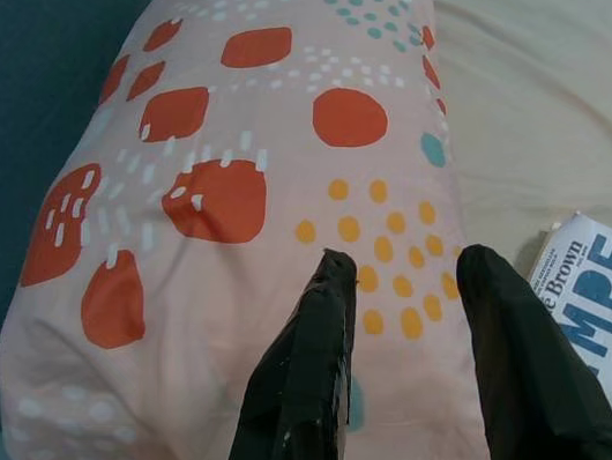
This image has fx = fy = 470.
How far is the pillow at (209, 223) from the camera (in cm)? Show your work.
Actual size ≈ 29.4 cm
Edge pixels: (36, 223), (459, 223)
Apparent size = 459 − 36 = 423 px
Depth = focal length × actual size / apparent size = 470 × 29.4 / 423 = 32.7 cm
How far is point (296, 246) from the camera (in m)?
0.280
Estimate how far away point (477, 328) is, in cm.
9.3
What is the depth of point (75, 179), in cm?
33.1
